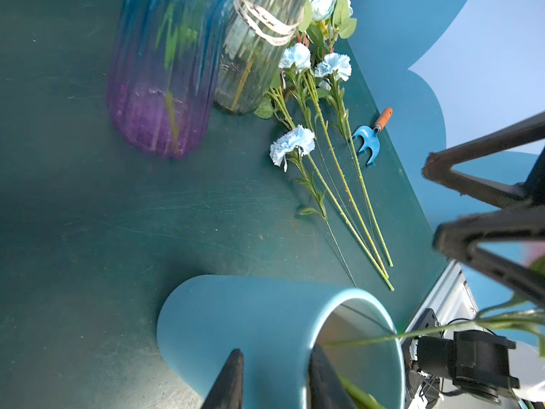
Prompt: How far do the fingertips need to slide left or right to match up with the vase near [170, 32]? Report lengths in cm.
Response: left: 7.3

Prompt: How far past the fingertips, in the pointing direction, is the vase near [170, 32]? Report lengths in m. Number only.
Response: 0.134

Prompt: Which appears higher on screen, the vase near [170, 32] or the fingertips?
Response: the vase near [170, 32]

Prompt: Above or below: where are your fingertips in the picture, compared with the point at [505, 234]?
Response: below

